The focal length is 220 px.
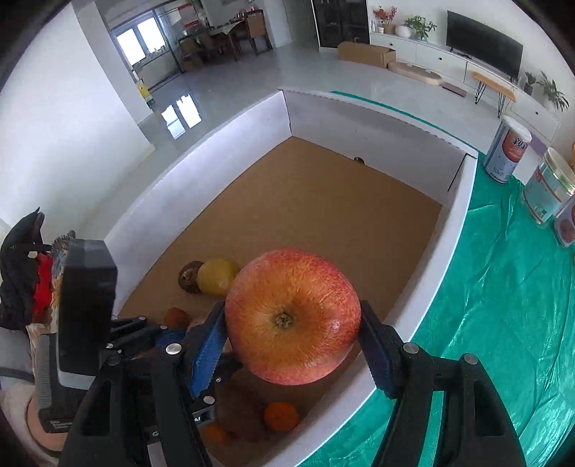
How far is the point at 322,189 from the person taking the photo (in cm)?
29.3

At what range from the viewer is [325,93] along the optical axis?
25.6 cm

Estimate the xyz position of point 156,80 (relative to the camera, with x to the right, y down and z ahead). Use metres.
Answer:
(-2.773, -3.447, 2.925)

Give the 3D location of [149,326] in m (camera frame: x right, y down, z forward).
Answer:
(-0.128, 0.071, 0.160)

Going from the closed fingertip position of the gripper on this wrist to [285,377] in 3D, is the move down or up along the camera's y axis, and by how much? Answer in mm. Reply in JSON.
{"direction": "down", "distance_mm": 20}

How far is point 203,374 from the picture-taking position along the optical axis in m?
0.07

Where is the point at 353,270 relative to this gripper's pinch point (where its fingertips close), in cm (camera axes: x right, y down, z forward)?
(6.7, -1.1, 10.5)

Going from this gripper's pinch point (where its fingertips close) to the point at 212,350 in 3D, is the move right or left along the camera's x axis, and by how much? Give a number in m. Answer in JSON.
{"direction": "left", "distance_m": 0.033}

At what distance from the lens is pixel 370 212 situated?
0.26 m

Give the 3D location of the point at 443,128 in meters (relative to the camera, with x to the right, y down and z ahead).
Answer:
(1.079, -0.840, 1.114)

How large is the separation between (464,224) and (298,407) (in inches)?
12.00

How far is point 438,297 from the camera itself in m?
0.20

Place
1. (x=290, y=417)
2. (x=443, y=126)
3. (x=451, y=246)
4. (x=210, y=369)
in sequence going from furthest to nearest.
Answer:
(x=443, y=126) → (x=290, y=417) → (x=451, y=246) → (x=210, y=369)

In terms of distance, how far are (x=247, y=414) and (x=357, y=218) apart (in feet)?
0.82

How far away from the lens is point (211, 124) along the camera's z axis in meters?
1.58

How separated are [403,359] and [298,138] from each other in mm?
374

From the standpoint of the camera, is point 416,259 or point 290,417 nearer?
point 290,417

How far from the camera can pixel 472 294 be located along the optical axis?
0.637 ft

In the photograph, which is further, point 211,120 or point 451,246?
point 211,120

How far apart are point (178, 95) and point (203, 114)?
4.472ft

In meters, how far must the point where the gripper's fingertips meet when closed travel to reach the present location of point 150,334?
0.13

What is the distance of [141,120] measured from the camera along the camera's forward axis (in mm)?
2036

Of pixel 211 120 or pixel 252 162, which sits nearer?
pixel 252 162

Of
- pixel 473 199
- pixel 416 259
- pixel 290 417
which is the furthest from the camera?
pixel 473 199

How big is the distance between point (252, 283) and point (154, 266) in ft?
0.90

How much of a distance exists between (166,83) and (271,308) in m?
5.30

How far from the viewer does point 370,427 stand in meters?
0.16
